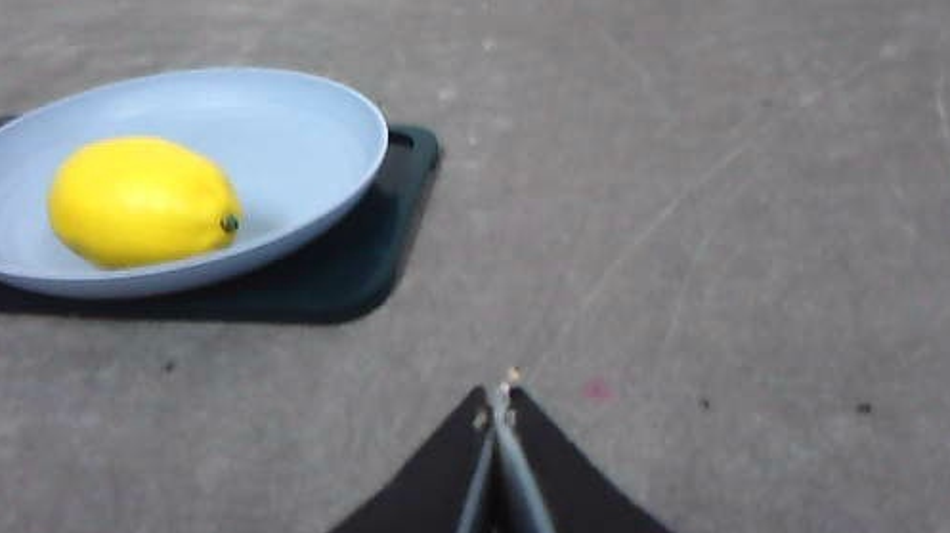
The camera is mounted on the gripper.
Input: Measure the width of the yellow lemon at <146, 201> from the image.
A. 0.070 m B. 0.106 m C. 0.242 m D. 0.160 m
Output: A
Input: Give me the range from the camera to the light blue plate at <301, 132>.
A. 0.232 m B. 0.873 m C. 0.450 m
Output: C
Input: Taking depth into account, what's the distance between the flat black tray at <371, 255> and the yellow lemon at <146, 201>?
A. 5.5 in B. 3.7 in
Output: B
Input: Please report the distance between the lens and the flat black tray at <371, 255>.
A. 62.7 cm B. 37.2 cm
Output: B
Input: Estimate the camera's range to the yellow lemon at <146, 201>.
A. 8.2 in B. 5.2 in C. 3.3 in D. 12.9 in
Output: D
